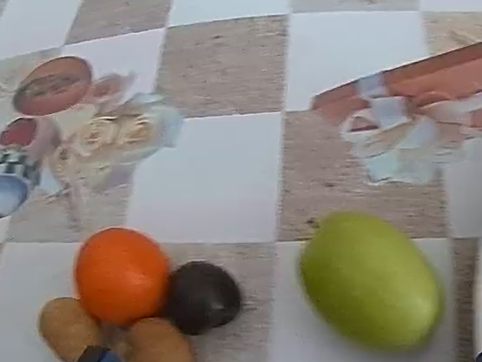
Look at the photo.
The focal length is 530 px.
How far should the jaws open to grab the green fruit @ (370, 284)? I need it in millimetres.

I'd estimate 47mm.

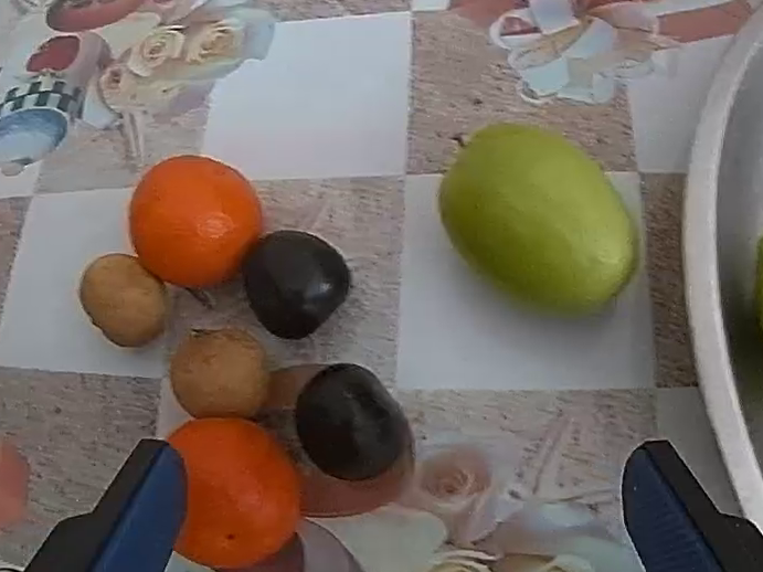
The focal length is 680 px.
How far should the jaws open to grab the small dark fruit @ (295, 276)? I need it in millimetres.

I'd estimate 26mm.

